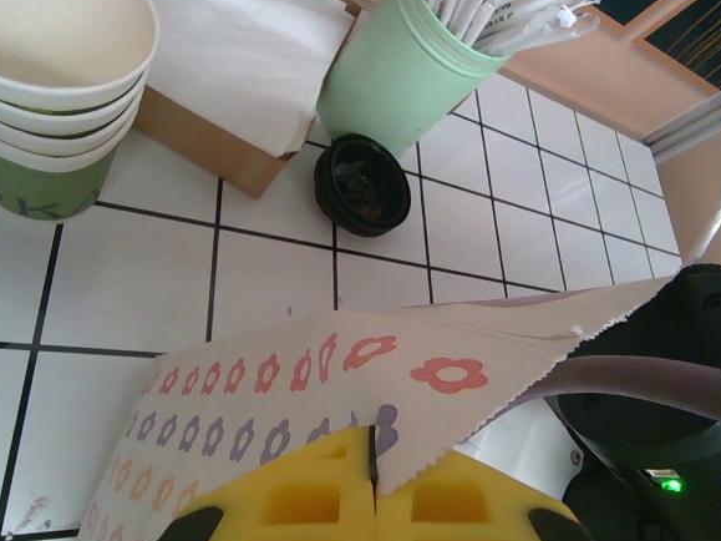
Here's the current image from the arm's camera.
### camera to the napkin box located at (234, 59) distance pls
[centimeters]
37.9 centimeters from the camera.

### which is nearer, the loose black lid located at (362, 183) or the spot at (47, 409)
The spot at (47, 409) is nearer the lens.

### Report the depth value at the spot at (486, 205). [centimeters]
Roughly 54.2 centimeters.

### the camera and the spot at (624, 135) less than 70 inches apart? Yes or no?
yes

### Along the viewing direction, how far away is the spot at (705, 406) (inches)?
It's about 2.8 inches away.

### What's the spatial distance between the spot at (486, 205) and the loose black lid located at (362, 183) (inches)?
About 6.7 inches apart.

